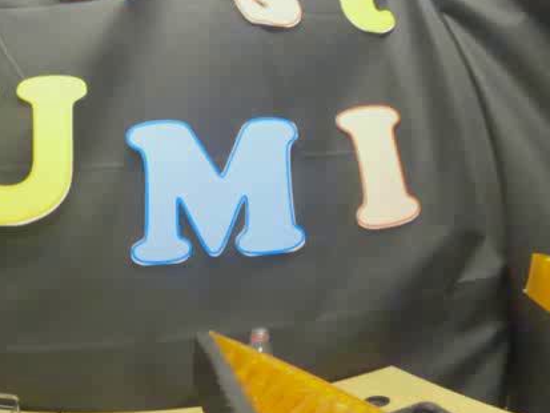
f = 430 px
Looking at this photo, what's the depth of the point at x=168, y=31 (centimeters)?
Approximately 87.6cm
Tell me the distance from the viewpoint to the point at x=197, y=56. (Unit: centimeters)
Approximately 90.0cm
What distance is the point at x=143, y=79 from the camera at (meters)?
Approximately 0.839m
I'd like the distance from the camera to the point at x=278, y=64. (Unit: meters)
Approximately 0.989m
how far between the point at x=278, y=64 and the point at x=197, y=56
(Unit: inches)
Approximately 8.1in
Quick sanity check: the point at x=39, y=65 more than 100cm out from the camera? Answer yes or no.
No
